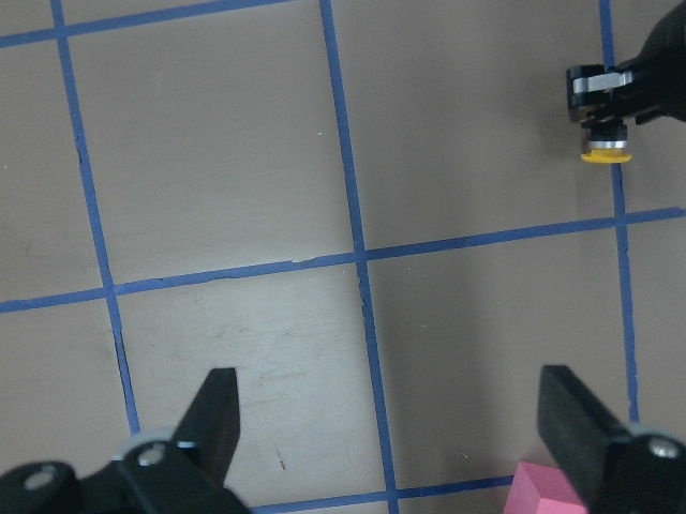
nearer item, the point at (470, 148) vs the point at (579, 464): the point at (579, 464)
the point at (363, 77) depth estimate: 44.4 cm
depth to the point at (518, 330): 46.9 cm
